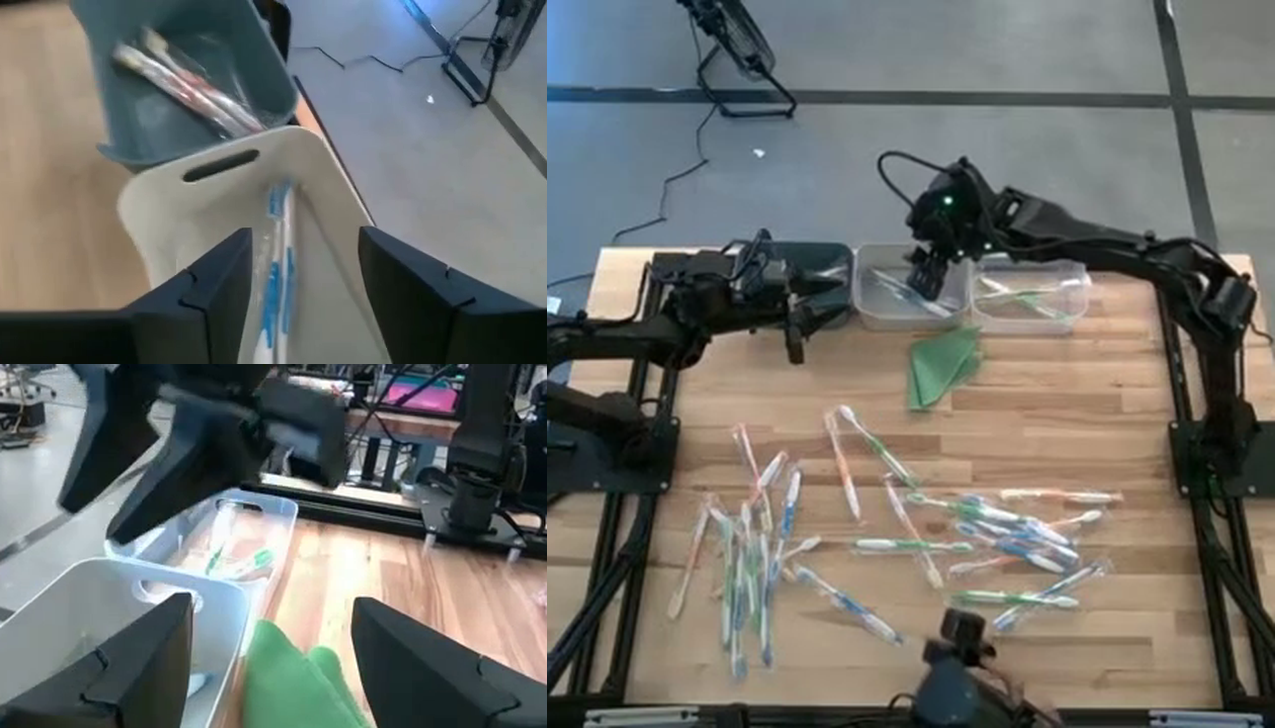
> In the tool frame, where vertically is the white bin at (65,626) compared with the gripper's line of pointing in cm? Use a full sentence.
To line the gripper up with the white bin at (65,626) in its own frame, it must move 11.8 cm down.
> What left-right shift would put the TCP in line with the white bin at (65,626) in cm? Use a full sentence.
Measured left/right from the fingertips, the white bin at (65,626) sits 13.8 cm to the left.
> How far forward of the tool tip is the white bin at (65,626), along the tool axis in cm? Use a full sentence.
Along the tool axis, the white bin at (65,626) sits beyond the tool tip by 20.3 cm.
